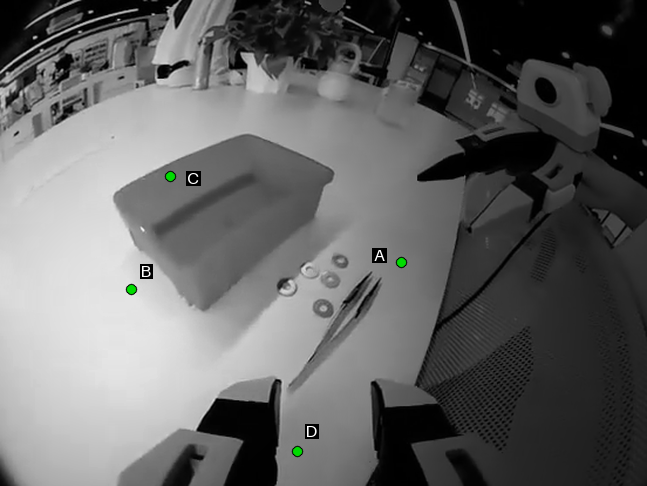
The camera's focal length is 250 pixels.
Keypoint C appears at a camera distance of 192 mm.
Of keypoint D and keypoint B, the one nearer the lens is keypoint D.
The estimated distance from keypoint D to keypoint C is 241 mm.
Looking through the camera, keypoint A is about 247 mm away.
